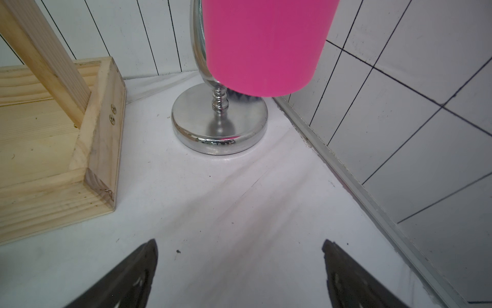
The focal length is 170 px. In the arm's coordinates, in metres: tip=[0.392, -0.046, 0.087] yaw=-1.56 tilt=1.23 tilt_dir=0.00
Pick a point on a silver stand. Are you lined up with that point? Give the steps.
Silver stand: pixel (219, 128)
Going straight down, the gripper lands at: (236, 280)
Offset right in the image ~ -0.027 m
Offset up in the image ~ 0.156 m
Image right, in the arm's axes = (cos(yaw), sin(yaw)) = (cos(-1.56), sin(-1.56)) = (0.011, -1.000)
Image up, in the arm's axes = (-sin(yaw), cos(yaw)) = (1.000, 0.011)
Move = offset right * image right + offset up * image up = -0.027 * (0.011, -1.000) + 0.156 * (1.000, 0.011) = (0.156, 0.029) m
Target = tip + move = (0.392, -0.046) + (0.156, 0.029) = (0.548, -0.017) m
Length of the move = sqrt(0.156**2 + 0.029**2) = 0.159 m
Lined up (within 0.02 m)? 0.159 >= 0.02, so no
